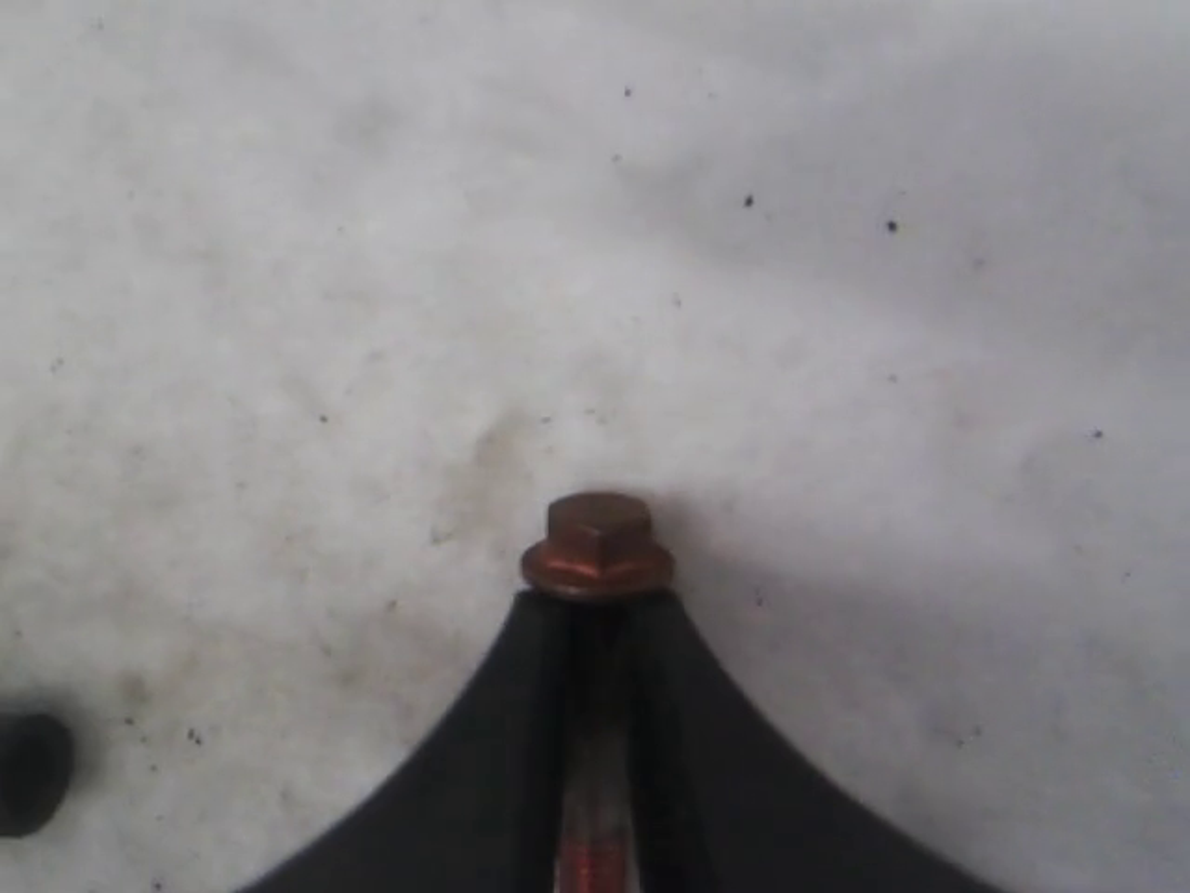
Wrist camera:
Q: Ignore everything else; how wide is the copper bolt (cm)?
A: roughly 1.6cm
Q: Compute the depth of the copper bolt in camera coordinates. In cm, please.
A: The depth is 11.1cm.
